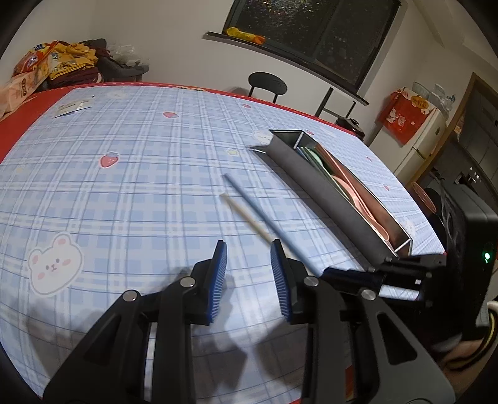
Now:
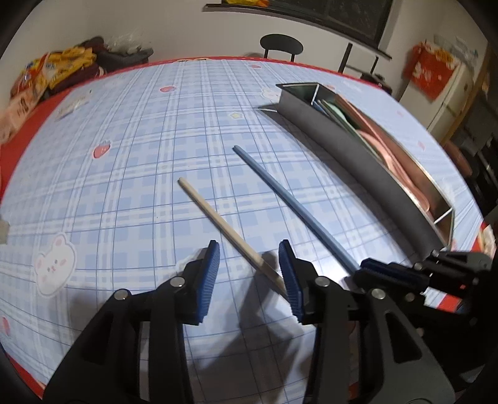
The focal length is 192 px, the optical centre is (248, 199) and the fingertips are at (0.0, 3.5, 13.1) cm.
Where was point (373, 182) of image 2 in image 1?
[342, 218]
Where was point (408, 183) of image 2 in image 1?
[372, 219]
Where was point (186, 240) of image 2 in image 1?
[197, 253]
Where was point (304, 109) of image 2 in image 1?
[290, 154]
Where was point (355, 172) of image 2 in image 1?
[327, 209]
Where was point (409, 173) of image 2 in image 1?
[373, 211]
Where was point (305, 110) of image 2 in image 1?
[291, 155]
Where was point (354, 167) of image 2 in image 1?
[327, 205]
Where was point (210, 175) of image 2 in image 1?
[213, 202]
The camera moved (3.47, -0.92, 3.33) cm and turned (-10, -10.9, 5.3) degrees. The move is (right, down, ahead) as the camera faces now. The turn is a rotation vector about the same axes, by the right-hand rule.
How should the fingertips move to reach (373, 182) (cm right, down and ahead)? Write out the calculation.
In image 1: (342, 218)
Lens distortion: too large to triangulate
Depth by eye ≈ 17.2 cm
Right of the camera ≈ 13.1 cm
Down from the camera ≈ -1.7 cm
From the fingertips = (right, down, depth) − fingertips = (13.1, -1.7, 17.2) − (0.0, 3.5, 13.1) = (13.1, -5.2, 4.1) cm
Between the fingers? no
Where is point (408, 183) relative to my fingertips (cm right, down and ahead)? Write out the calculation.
In image 1: (372, 219)
Lens distortion: too large to triangulate
Depth by eye ≈ 17.8 cm
Right of the camera ≈ 20.0 cm
Down from the camera ≈ -1.9 cm
From the fingertips = (right, down, depth) − fingertips = (20.0, -1.9, 17.8) − (0.0, 3.5, 13.1) = (20.0, -5.4, 4.7) cm
Between the fingers? no
